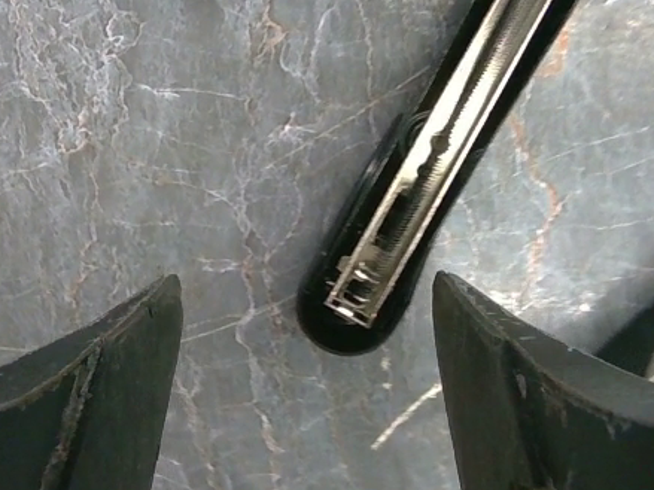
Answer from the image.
For pixel (647, 154) versus pixel (495, 465), the deeper object is pixel (647, 154).
Pixel (331, 149) appears at a camera distance of 17.4 centimeters.
The distance separating pixel (331, 24) and pixel (581, 326) is roughly 11.9 centimeters.
A straight line from pixel (647, 154) to pixel (446, 222) would be 6.3 centimeters long.
Along the camera's viewing axis, pixel (581, 326) is 18.2 centimeters out.
